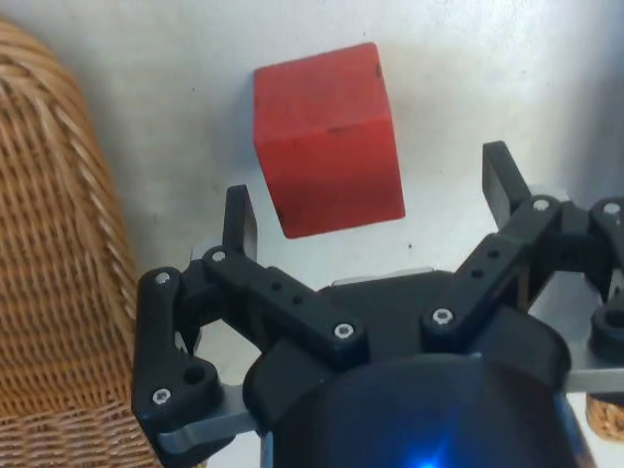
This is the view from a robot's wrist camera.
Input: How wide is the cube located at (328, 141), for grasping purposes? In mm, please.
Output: 49mm.
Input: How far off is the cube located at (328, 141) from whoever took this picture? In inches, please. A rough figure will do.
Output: 9in.
